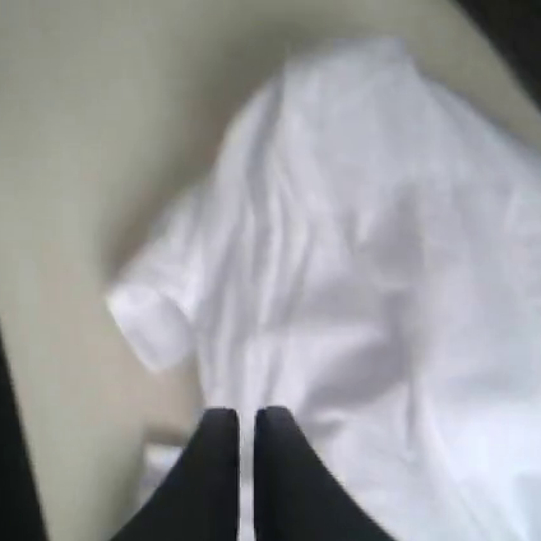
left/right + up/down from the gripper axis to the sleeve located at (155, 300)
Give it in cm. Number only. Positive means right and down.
[-4.4, 4.9]
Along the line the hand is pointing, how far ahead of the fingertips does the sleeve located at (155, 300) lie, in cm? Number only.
20.4
